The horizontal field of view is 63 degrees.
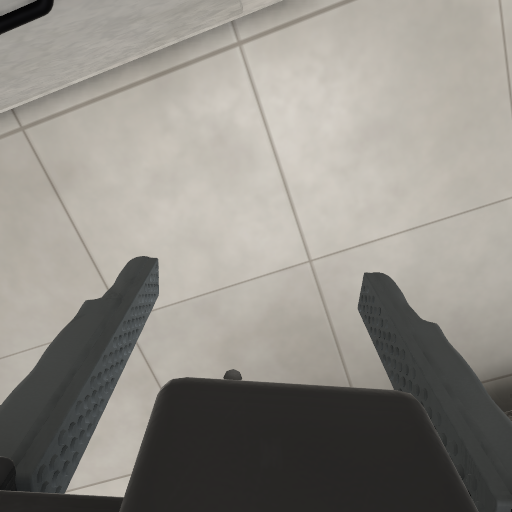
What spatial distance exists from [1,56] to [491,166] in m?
1.115

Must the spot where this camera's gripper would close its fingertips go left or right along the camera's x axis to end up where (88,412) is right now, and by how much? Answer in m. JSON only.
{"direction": "left", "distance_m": 0.040}

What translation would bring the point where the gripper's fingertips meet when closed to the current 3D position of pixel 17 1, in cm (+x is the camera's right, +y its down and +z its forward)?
(-23.9, -26.4, 24.7)

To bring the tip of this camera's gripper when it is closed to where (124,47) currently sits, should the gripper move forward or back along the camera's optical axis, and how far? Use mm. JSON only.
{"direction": "forward", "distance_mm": 638}

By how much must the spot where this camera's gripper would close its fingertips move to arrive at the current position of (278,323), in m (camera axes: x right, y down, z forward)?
(0.068, 0.198, 1.124)

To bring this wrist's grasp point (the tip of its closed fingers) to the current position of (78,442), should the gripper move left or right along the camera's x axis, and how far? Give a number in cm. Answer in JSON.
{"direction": "left", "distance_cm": 4.1}

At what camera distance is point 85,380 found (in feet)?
0.312

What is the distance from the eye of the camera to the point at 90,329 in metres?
0.112

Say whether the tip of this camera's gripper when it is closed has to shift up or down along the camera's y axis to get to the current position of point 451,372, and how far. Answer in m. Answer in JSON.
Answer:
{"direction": "down", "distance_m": 0.019}

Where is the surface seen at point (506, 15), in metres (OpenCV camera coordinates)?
(0.588, -0.565, 0.980)

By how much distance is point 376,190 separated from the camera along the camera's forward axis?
3.728 ft

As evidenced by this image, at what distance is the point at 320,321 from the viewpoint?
1289mm

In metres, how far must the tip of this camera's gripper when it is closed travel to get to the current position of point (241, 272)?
1.062

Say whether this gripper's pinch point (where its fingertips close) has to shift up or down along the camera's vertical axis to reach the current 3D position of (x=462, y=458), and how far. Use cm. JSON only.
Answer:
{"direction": "down", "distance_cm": 3.1}

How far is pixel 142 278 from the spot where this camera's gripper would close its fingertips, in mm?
47

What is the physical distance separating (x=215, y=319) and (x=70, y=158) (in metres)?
0.612

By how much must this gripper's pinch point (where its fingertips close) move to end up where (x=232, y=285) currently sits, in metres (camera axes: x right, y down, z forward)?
(-0.072, 0.077, 1.076)

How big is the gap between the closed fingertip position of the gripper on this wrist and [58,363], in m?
0.086

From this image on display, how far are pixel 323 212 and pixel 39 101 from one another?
2.591ft

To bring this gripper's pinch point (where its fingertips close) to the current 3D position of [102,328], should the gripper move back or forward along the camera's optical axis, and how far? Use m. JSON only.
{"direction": "back", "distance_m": 0.055}
